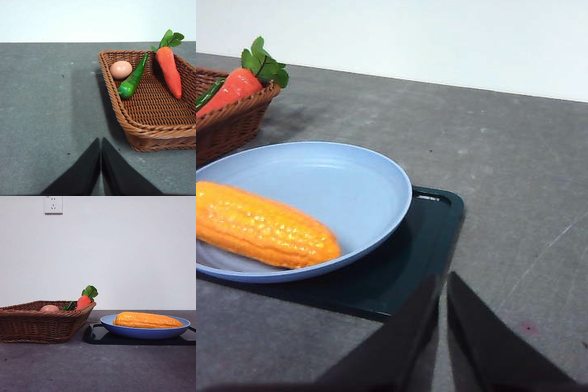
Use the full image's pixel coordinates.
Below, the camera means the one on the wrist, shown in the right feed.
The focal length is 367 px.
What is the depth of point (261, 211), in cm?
26.5
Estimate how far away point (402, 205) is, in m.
0.318
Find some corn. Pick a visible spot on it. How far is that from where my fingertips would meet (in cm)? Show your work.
Where the fingertips would meet: pixel (444, 283), depth ≈ 12.3 cm
Corn: pixel (256, 225), depth ≈ 25.7 cm
Forward = object depth − fingertip depth = 25.7 − 12.3 = 13.4 cm
Right of the fingertips ≈ -12.9 cm
Down from the fingertips ≈ -0.9 cm
Distance = √(forward² + right² + down²) = √(13.4² + (-12.9)² + (-0.9)²) = 18.6 cm
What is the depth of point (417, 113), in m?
0.572
